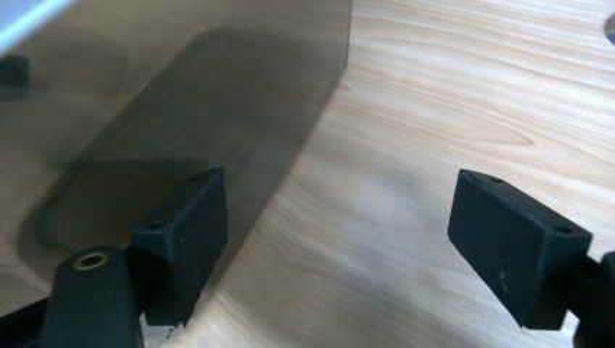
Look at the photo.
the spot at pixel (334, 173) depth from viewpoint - 0.160 m.
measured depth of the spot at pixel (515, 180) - 0.145 m.
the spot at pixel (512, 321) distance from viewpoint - 0.117 m.
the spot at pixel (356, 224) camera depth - 0.145 m.
